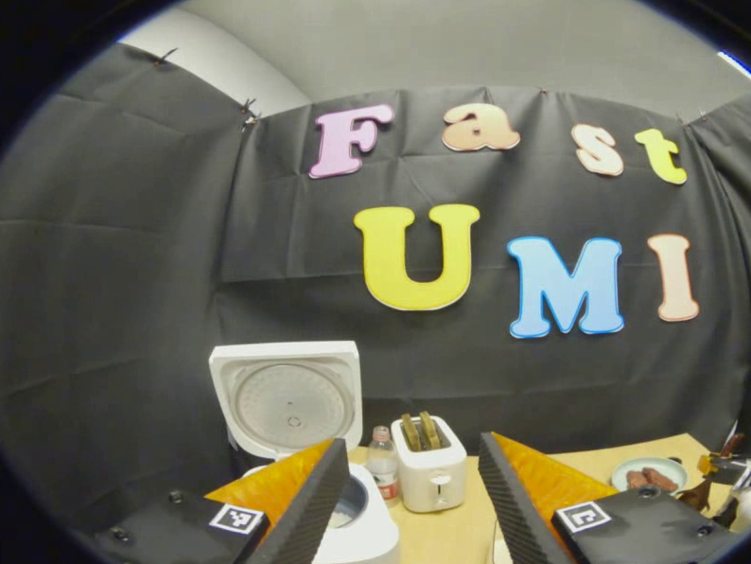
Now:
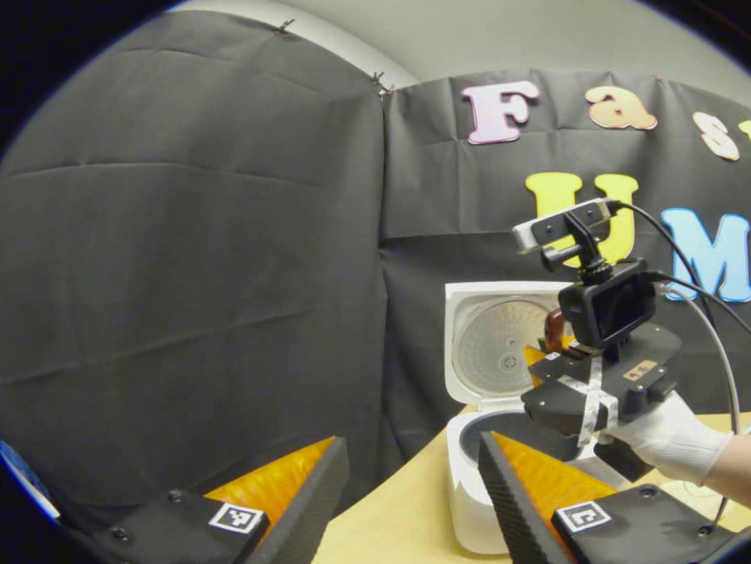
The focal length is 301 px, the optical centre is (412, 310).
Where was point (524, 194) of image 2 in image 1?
[352, 232]
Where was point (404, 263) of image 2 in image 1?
[237, 308]
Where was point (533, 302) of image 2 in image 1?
[301, 365]
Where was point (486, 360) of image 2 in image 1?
[268, 419]
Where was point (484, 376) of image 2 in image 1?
[272, 433]
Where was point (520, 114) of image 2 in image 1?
[366, 143]
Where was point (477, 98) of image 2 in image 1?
[328, 127]
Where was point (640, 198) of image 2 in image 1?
[483, 229]
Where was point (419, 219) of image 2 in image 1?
[250, 262]
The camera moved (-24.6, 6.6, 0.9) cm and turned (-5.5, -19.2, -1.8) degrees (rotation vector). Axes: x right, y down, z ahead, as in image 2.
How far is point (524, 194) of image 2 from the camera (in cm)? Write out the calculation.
Same point in image 1: (352, 232)
Lens distortion: too large to triangulate
Depth ≈ 89.4 cm
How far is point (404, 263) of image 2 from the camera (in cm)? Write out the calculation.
Same point in image 1: (237, 308)
Lens distortion: too large to triangulate
Depth ≈ 107.9 cm
